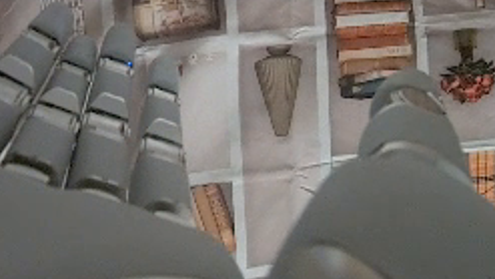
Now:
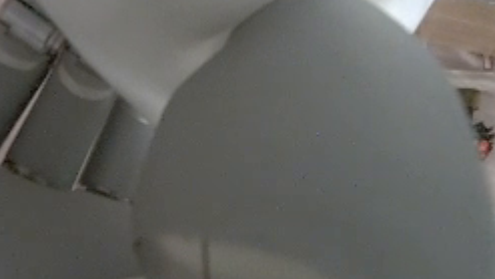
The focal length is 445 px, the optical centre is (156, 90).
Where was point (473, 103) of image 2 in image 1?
[472, 41]
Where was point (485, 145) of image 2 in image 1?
[488, 79]
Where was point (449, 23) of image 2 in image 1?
out of view
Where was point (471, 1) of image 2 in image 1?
out of view
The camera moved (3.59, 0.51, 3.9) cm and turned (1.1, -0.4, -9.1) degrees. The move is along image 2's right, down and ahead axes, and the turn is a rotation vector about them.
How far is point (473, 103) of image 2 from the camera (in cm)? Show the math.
Match in image 1: (472, 41)
Lens distortion: small
Corrected for the turn = (472, 41) rotated by (-1.1, 0.4, 9.1) degrees = (480, 100)
Parallax in x = 480 - 473 = 7 px, too small to triangulate
Depth ≈ 69.1 cm
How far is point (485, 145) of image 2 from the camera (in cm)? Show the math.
Match in image 1: (488, 79)
Lens distortion: small
Corrected for the turn = (488, 79) rotated by (-1.1, 0.4, 9.1) degrees = (490, 141)
Parallax in x = 490 - 485 = 5 px, too small to triangulate
Depth ≈ 69.3 cm
